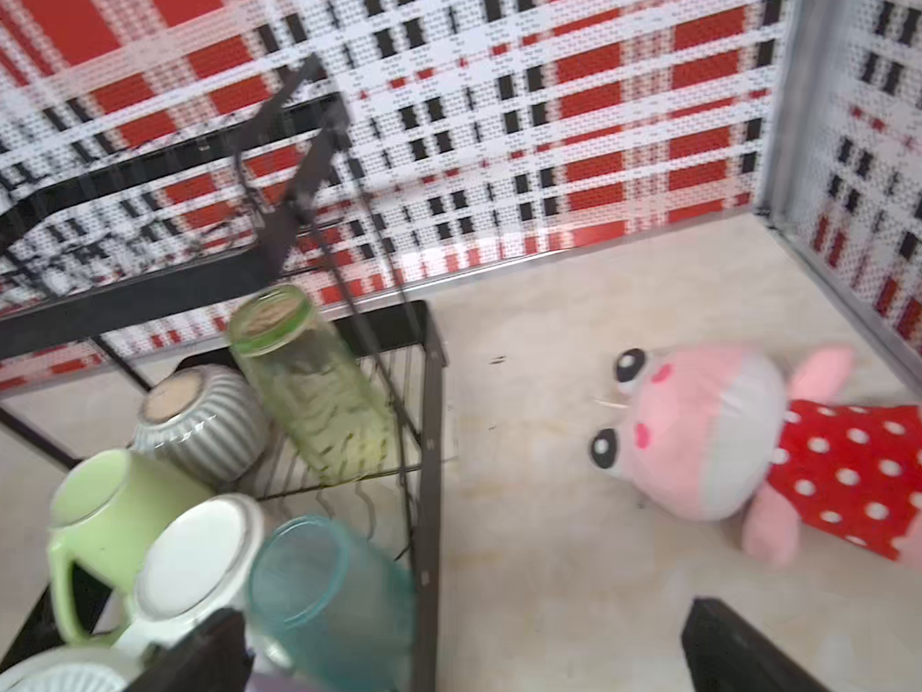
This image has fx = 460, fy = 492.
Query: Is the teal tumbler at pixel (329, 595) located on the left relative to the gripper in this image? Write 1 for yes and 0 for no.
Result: 1
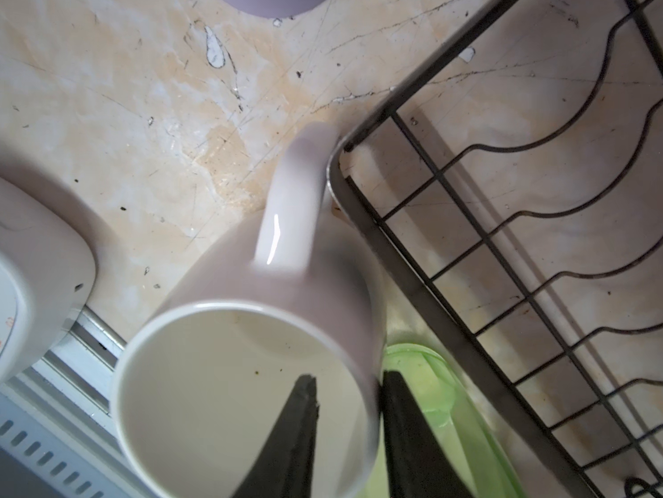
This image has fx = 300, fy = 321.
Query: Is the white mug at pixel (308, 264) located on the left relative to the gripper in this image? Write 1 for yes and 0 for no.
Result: 1
